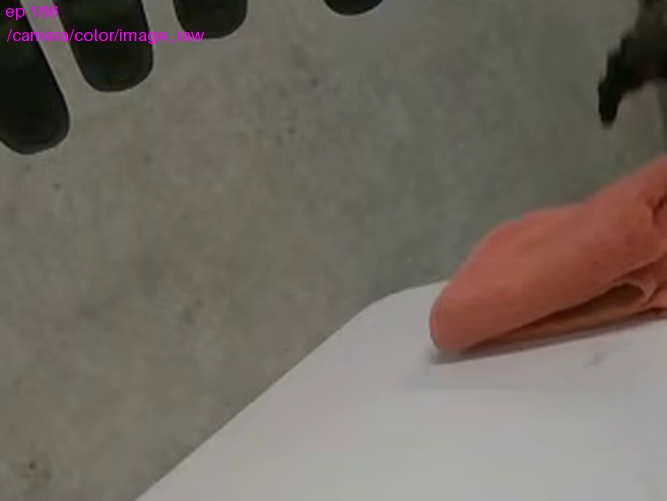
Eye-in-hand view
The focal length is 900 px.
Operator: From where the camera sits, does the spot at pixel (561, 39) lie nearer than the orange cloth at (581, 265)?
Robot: no
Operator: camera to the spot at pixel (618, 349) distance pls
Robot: ~583mm
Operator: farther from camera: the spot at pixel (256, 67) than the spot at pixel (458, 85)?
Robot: no
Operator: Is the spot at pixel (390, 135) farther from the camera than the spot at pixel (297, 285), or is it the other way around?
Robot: the spot at pixel (390, 135)
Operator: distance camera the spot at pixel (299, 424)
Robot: ~742mm
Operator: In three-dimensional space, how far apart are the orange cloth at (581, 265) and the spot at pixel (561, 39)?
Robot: ~929mm
